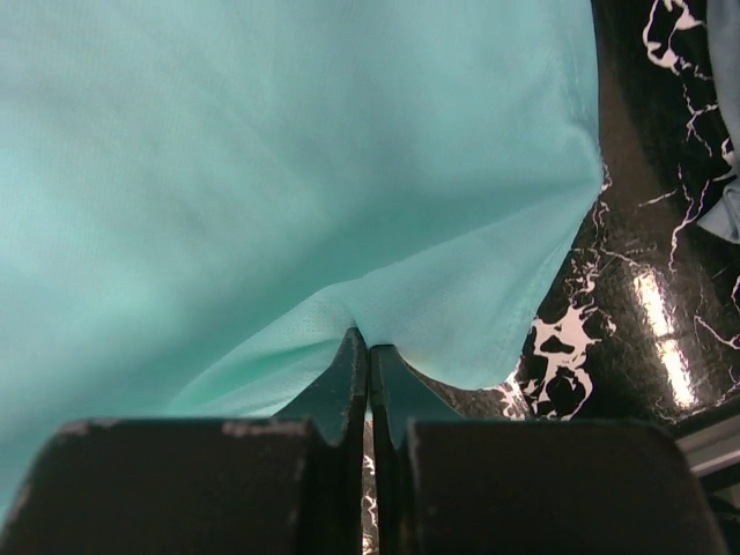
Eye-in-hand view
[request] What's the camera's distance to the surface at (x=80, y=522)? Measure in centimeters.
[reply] Around 2.9 cm.
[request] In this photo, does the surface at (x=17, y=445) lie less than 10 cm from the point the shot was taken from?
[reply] Nope.
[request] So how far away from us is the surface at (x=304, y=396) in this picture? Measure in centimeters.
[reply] Around 9.1 cm.
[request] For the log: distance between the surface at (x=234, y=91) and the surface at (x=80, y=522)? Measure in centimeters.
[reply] Around 15.7 cm.
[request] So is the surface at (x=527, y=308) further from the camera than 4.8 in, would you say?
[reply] Yep.
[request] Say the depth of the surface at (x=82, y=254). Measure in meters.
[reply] Around 0.179 m.
